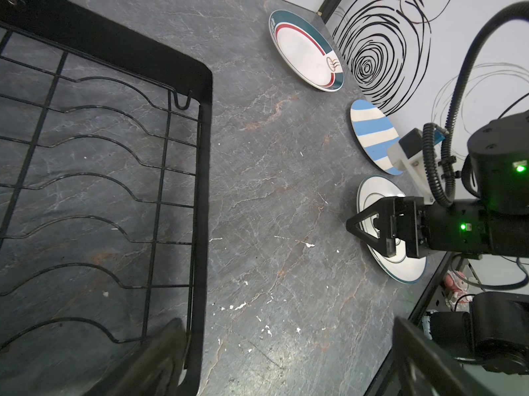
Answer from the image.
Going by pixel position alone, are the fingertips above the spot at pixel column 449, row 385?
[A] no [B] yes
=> B
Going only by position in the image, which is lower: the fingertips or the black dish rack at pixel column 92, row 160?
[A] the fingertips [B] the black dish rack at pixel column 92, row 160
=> A
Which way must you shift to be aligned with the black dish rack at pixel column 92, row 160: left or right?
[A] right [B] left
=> B
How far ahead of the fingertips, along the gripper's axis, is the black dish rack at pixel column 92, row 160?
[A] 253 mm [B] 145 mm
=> B
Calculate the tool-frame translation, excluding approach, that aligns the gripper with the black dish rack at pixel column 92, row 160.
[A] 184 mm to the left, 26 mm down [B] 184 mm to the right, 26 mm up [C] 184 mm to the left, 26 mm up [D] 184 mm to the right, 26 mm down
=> C
